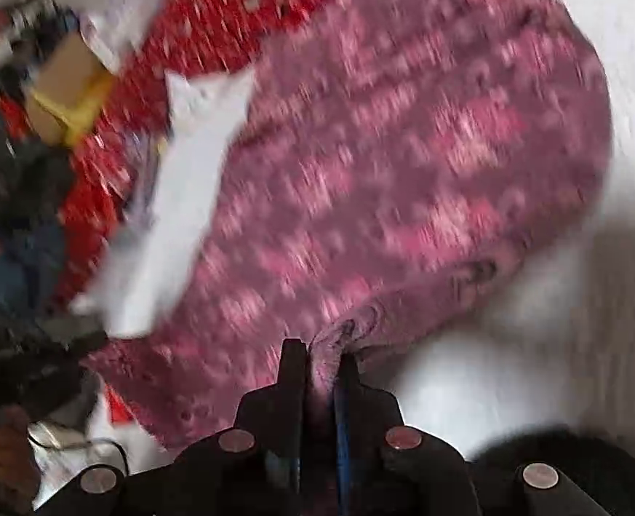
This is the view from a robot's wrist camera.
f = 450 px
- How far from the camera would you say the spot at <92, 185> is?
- 1.079 m
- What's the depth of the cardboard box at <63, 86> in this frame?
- 1.004 m
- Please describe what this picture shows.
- A black gripper holds the edge of a mauve fabric with a pink floral pattern above a pale surface, with red patterned material and assorted dark items to the left.
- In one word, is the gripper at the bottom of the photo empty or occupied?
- Occupied
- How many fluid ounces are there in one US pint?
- 16 US fluid ounces
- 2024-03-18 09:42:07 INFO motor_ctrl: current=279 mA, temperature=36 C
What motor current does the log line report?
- The log line reports a motor current of 279 mA.
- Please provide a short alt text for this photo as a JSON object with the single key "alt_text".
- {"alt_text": "Black gripper grasping a mauve floral fabric beside red material and a cluttered pile"}
